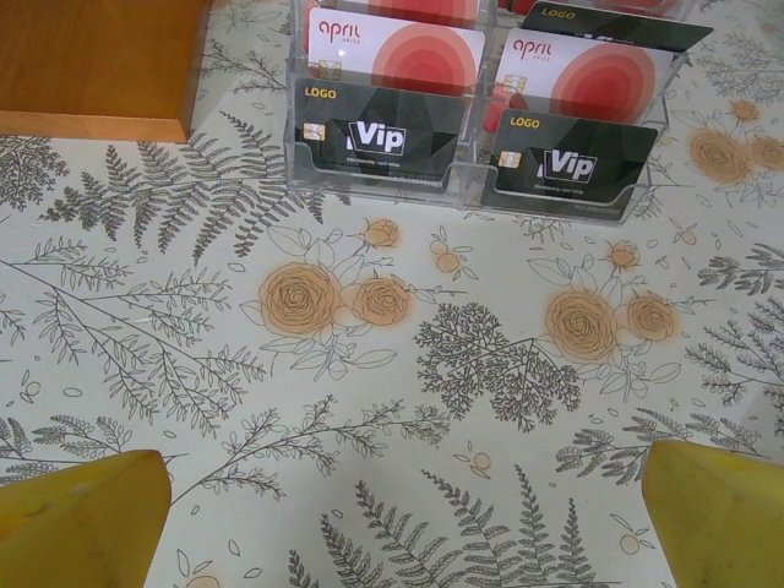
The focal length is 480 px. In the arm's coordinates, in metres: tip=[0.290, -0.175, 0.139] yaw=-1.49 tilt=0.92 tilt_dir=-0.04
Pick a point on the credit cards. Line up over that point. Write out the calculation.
Credit cards: pixel (384, 135)
Spot straight below the gripper: (359, 503)
Gap right in the picture ≈ 0.005 m
Gap up in the picture ≈ 0.175 m
Picture right, in the arm's axes = (cos(yaw), sin(yaw)) = (cos(-1.49), sin(-1.49)) = (0.081, -0.997)
Picture up, in the arm's axes = (-sin(yaw), cos(yaw)) = (0.997, 0.081)
Move = gap right * picture right + gap up * picture up = 0.005 * (0.081, -0.997) + 0.175 * (0.997, 0.081) = (0.175, 0.009) m
Target = tip + move = (0.290, -0.175) + (0.175, 0.009) = (0.465, -0.166) m
Length of the move = sqrt(0.175^2 + 0.009^2) = 0.175 m
Lined up to begin with (within 0.02 m)? 0.175 >= 0.02, so no
